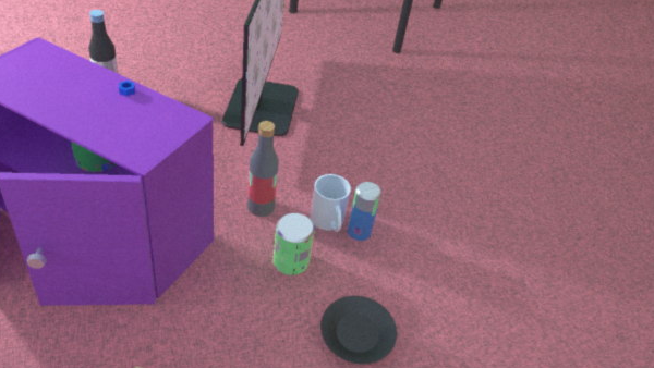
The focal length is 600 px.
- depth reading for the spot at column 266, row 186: 4.1 feet.
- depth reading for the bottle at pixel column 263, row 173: 4.0 feet.
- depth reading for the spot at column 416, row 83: 5.8 feet.
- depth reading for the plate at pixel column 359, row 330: 3.7 feet.
